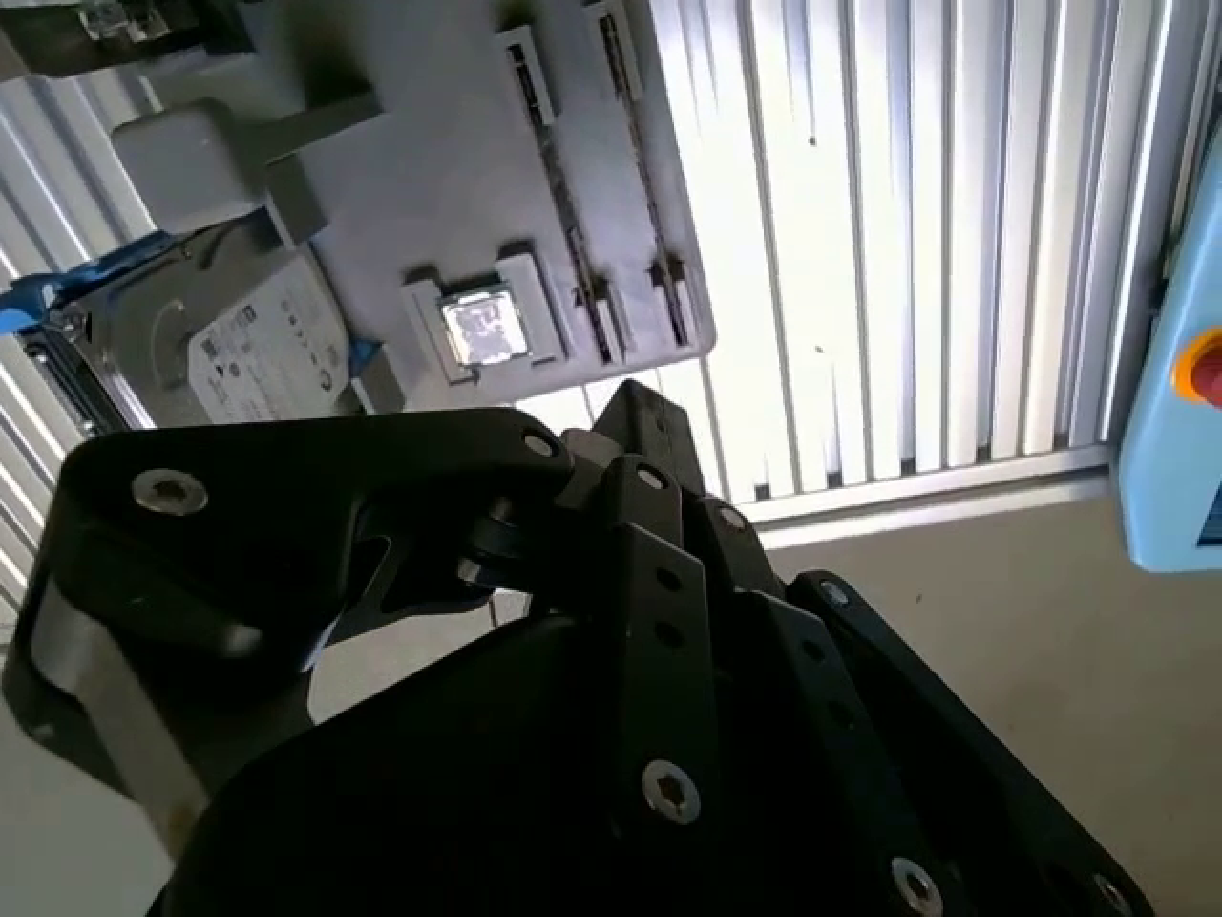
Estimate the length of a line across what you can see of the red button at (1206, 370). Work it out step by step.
Actual size ≈ 2.3 cm
Edge pixels: (1206, 348), (1206, 402)
Apparent size = 402 − 348 = 54 px
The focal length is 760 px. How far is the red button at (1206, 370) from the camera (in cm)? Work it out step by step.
Depth = focal length × actual size ÷ apparent size = 760 × 2.3 ÷ 54 = 32.4 cm
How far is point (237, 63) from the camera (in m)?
0.305
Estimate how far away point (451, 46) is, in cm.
30.0
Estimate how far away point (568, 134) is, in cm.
31.6
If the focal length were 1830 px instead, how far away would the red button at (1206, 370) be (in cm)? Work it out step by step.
Depth = focal length × actual size ÷ apparent size = 1830 × 2.3 ÷ 54 = 77.9 cm
